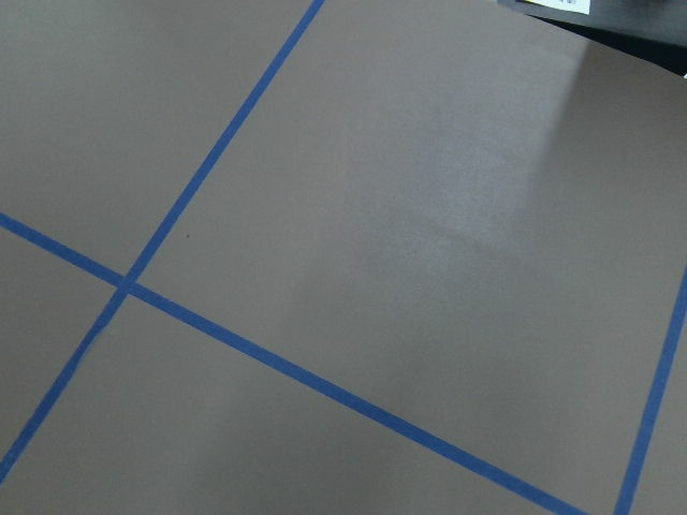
camera range to the spot at pixel (563, 484): 0.352 m.
Euclidean distance the spot at pixel (623, 239) to the spot at pixel (24, 396): 0.484 m.
the spot at pixel (2, 377) depth from viewpoint: 0.369 m.
the spot at pixel (346, 495) distance from viewpoint: 0.347 m.
distance camera to the spot at pixel (24, 396): 0.364 m.
measured distance the spot at pixel (563, 484) to the spot at pixel (346, 495): 0.154 m.
